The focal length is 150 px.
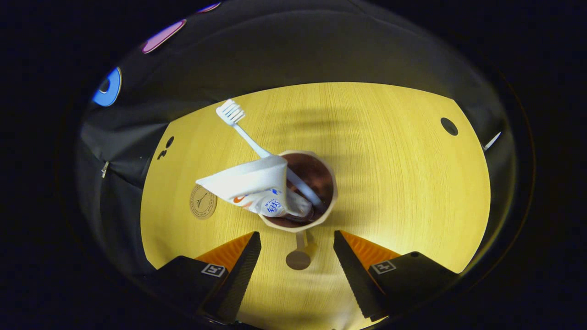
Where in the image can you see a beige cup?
(331, 195)

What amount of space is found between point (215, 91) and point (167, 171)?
0.324m

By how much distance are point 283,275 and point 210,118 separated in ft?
1.584

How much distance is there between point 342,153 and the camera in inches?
9.18

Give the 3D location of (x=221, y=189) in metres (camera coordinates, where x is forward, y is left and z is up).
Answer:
(0.073, 0.039, -0.013)

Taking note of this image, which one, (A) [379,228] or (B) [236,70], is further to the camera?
(B) [236,70]

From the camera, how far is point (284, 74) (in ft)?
0.879

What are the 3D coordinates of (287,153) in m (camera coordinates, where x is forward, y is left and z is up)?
(0.146, 0.006, 0.018)

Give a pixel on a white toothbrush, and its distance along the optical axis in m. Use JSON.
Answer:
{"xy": [231, 113], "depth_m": 0.096}

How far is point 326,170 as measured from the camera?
5.20 inches

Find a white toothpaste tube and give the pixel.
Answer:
(257, 183)

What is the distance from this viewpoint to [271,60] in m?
0.218

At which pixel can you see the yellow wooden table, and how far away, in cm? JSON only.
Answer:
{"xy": [403, 183], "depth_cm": 18.7}

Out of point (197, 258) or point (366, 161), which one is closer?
point (197, 258)

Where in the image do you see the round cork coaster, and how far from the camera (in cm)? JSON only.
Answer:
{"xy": [203, 201], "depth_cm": 26.9}

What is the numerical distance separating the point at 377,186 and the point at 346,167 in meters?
0.060

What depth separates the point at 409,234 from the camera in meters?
0.154

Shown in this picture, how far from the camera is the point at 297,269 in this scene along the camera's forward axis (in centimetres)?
9.8

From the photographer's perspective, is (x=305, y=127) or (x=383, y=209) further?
(x=305, y=127)

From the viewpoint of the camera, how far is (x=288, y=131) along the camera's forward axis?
278mm

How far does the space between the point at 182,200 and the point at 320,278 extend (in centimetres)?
36.3

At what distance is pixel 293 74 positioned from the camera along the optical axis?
0.268 m
